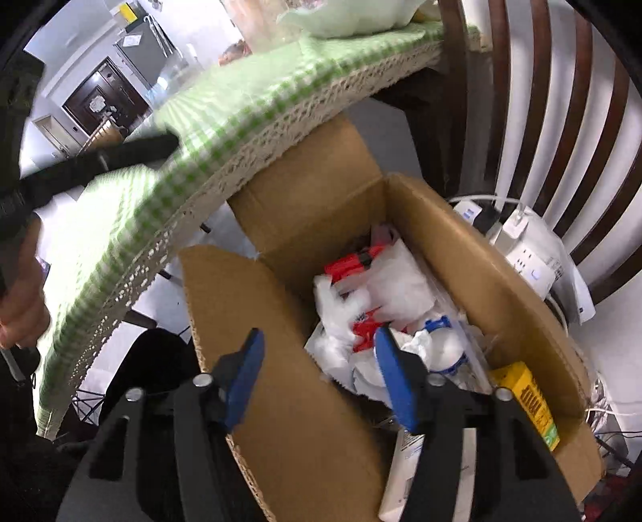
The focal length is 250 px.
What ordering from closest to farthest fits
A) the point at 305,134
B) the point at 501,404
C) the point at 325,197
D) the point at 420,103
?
the point at 501,404
the point at 305,134
the point at 325,197
the point at 420,103

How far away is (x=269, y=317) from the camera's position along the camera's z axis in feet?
0.613

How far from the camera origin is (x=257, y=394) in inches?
4.39

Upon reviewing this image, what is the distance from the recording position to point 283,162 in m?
0.210

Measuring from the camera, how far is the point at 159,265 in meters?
0.193

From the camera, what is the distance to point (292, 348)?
18.1 centimetres

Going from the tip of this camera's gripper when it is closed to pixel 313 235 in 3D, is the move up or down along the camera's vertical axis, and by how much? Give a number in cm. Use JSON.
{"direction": "up", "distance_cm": 7.2}

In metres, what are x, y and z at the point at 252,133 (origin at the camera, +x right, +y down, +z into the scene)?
(-0.052, -0.108, 0.168)

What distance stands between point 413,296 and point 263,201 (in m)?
0.158

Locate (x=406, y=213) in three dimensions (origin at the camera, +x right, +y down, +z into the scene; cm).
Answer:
(9.2, -6.0, 24.2)

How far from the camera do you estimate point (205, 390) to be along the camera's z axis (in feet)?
0.223

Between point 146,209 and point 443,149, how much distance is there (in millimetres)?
484

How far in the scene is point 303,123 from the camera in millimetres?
188

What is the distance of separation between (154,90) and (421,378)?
298.9 centimetres

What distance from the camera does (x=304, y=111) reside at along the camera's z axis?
0.179 meters

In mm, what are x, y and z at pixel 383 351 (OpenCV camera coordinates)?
(29, 36, 103)

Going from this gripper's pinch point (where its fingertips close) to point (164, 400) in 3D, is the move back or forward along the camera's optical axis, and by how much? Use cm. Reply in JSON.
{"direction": "back", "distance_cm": 6.4}

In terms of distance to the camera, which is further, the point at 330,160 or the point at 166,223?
the point at 330,160

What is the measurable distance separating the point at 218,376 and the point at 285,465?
5.4cm

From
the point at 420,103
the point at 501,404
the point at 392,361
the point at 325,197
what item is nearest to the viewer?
the point at 501,404

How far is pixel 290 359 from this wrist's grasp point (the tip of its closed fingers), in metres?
0.050

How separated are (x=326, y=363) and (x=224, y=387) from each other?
0.439 feet

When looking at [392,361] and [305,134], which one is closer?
[392,361]

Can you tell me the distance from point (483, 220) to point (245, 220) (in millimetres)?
316

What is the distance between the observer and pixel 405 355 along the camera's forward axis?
9.1 centimetres

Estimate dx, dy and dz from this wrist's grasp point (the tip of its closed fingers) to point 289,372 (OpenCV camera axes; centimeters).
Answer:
(-2.0, 3.0, 2.3)

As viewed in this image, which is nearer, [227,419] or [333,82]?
[227,419]
